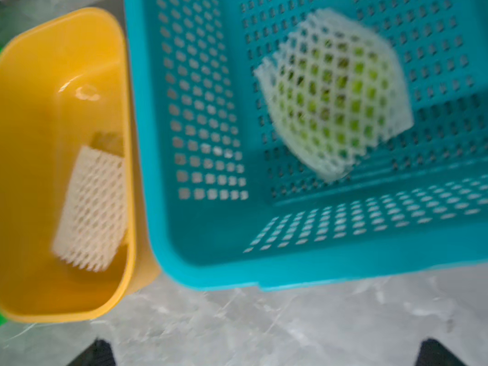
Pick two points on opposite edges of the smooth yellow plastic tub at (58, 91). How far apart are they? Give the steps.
Actual size ≈ 25.3 cm
Edges: (36, 27), (79, 320)
Size in pixels = sqrt((79 - 36)^2 + (320 - 27)^2) = 296 px
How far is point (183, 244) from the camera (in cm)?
17.8
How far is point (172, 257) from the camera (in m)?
0.172
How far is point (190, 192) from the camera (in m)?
0.197
